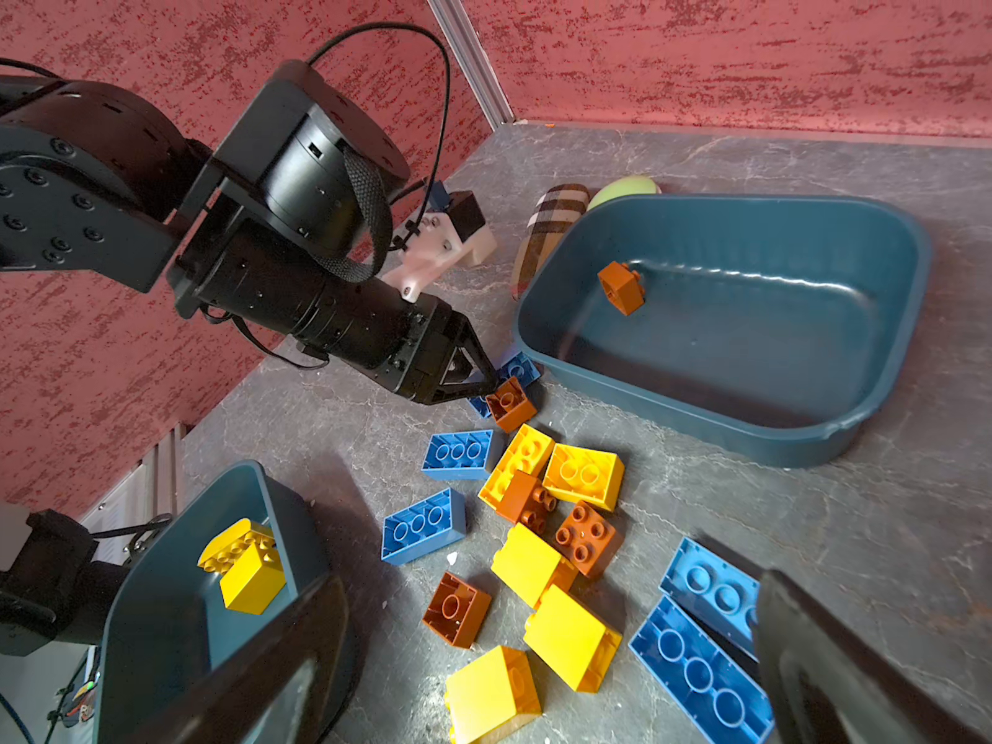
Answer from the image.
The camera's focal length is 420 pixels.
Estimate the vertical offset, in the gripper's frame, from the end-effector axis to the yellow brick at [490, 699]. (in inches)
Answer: Shift 6.5 in down.
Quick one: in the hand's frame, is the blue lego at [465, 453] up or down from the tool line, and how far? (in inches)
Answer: Go 5.1 in down.
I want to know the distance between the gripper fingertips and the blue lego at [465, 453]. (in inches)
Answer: Around 10.0 in, I'd say.
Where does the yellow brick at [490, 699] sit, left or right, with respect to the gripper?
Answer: Easy: left.
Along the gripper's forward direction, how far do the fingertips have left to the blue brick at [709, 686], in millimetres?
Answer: Approx. 48 mm.
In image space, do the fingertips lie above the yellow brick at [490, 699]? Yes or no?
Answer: Yes.
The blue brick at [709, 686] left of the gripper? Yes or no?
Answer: No.
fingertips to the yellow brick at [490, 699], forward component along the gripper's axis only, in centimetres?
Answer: I'd say 6.2 cm.
